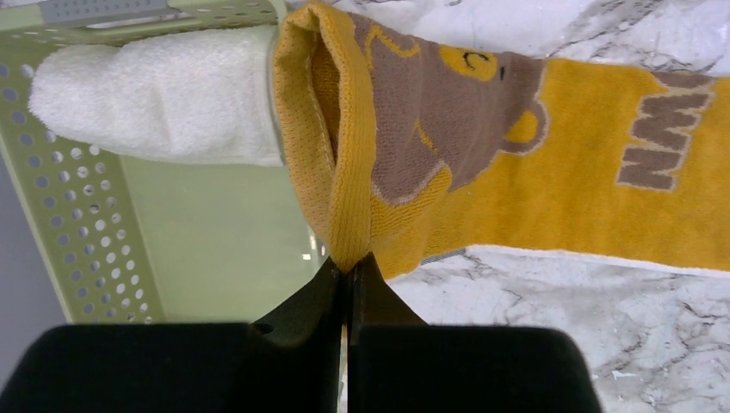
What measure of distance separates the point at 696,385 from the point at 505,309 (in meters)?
0.165

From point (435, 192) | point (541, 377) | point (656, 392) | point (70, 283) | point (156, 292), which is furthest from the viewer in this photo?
point (156, 292)

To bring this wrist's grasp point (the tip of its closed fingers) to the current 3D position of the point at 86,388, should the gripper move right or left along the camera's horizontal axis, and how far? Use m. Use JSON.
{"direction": "left", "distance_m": 0.016}

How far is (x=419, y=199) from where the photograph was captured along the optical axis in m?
0.152

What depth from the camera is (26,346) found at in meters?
0.339

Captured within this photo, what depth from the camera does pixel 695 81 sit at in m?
0.232

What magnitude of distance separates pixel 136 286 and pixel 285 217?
0.165 metres

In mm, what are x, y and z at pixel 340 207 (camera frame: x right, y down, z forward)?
(-9, -1, 117)

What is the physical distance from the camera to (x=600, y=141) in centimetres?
24.9

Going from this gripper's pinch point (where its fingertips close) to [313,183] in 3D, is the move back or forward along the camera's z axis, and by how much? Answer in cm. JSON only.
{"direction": "back", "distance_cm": 1.9}

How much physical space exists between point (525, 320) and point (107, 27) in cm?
36.8

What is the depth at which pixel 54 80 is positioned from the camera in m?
0.225

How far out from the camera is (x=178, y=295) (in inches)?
14.38

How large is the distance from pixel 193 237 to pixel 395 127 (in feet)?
0.875

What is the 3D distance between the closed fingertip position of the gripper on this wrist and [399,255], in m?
0.028

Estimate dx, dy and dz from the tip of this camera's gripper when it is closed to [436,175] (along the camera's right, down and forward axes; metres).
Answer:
(0.037, -0.034, 0.011)

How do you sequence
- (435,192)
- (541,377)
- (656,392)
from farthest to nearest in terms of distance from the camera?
(656,392)
(435,192)
(541,377)

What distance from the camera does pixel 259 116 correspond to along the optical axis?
225 mm

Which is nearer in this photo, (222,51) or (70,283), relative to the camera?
(222,51)

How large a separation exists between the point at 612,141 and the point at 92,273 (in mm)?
407

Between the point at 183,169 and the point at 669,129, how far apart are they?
36.3 centimetres

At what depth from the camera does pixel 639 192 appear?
0.254 meters

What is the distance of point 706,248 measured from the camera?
0.255 metres

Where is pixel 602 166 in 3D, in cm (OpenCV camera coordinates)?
(16.1, -3.1, 25.4)

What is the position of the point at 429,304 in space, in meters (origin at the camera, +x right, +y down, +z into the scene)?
(0.053, 0.080, 0.320)

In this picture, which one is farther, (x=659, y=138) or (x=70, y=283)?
(x=70, y=283)
